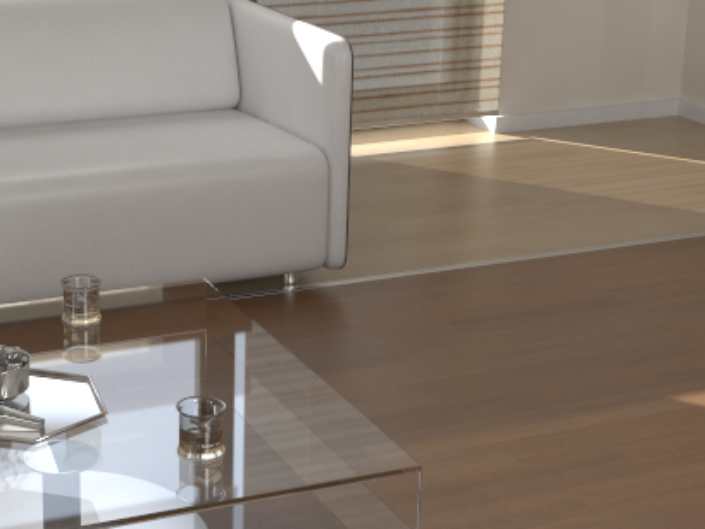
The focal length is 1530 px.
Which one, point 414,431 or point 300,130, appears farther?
point 300,130

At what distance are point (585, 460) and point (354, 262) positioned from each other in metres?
1.22

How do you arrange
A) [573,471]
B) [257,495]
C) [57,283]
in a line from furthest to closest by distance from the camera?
[57,283] > [573,471] > [257,495]

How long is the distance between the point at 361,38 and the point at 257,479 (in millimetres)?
3106

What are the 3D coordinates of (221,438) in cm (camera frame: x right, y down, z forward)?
(-21, 27, 241)

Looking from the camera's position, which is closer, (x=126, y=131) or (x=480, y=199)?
(x=126, y=131)

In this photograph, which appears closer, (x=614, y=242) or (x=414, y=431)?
(x=414, y=431)

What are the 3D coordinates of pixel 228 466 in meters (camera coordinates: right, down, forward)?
(-0.19, 0.31, 2.38)

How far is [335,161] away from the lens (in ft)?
12.7

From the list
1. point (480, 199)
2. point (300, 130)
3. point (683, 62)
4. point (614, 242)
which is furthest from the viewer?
point (683, 62)

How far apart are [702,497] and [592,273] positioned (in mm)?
1256

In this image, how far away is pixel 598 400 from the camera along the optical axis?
3.43 meters

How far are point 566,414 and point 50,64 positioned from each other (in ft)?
5.48

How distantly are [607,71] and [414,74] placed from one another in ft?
2.70

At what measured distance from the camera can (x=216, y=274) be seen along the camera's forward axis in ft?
12.5

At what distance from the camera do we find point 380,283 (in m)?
4.07

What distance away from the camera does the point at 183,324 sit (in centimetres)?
292

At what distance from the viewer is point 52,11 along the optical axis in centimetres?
407

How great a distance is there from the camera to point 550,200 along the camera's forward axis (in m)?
4.84

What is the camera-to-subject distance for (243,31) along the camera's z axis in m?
4.26

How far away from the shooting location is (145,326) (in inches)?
114

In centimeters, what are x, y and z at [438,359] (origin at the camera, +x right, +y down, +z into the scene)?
(19, 22, 360)

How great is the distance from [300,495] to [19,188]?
1.46 meters
